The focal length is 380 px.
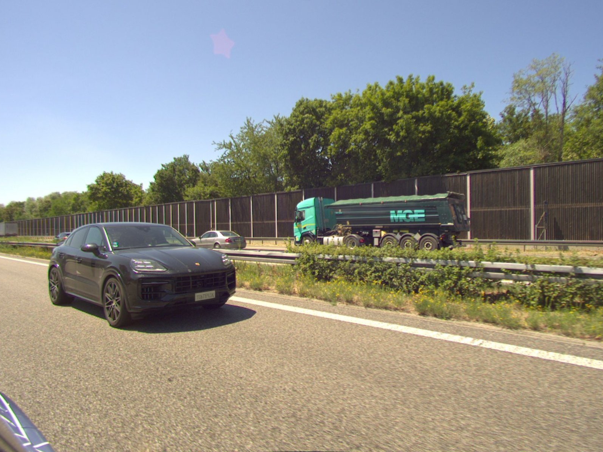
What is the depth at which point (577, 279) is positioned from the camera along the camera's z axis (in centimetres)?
597

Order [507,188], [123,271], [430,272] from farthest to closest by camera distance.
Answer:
[507,188] > [123,271] > [430,272]

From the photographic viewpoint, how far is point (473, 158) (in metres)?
27.9

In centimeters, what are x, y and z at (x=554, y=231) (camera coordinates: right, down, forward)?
(1580, 35, 2321)

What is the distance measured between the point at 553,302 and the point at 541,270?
0.67 metres

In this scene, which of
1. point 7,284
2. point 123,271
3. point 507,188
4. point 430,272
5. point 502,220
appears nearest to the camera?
point 430,272

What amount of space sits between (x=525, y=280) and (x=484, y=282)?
674 mm

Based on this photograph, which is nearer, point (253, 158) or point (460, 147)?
point (460, 147)

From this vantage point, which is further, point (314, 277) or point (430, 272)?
point (314, 277)

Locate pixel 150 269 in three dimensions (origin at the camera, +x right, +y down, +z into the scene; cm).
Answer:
(-347, 98, 872)

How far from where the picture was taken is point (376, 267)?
8414mm

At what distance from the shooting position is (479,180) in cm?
2618

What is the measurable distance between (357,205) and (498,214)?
25.8ft

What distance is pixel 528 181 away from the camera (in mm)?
24115

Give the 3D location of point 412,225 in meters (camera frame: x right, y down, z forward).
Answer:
(6.26, -0.04, 21.08)

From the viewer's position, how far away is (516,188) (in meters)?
24.6

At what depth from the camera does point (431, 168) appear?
94.3ft

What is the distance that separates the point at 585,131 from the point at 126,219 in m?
61.8

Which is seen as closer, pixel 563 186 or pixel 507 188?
pixel 563 186

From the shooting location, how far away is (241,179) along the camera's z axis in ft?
146

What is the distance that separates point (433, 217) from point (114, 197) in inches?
2608

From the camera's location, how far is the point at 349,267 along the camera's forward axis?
901cm

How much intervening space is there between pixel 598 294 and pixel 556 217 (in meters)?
20.6
